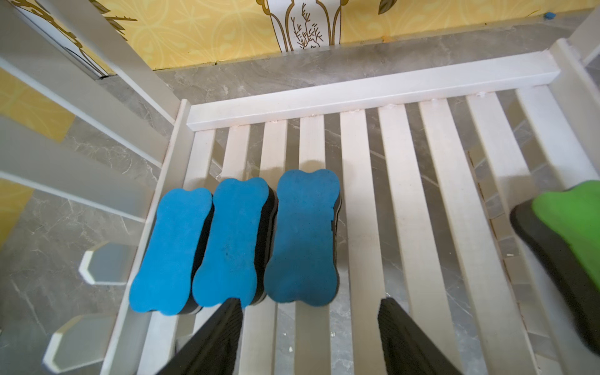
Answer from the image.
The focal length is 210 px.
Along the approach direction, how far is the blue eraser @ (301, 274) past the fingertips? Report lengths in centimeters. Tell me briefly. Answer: 1.7 centimeters or so.
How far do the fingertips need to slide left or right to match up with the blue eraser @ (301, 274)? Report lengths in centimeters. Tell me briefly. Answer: Around 0.3 centimeters to the left.
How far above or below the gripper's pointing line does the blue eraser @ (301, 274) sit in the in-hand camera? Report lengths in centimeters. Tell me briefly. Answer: Should be 0.2 centimeters up.
